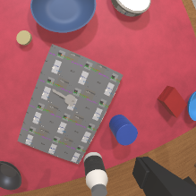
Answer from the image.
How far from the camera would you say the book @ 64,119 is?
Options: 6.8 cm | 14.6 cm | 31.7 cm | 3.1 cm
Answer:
31.7 cm
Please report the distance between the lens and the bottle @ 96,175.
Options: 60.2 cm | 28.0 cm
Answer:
28.0 cm
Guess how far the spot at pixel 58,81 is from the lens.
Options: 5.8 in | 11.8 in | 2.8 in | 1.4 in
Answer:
11.8 in
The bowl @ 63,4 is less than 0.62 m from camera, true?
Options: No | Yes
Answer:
Yes
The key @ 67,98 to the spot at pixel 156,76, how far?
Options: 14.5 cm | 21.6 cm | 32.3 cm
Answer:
21.6 cm
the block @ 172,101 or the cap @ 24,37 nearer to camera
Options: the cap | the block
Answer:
the cap
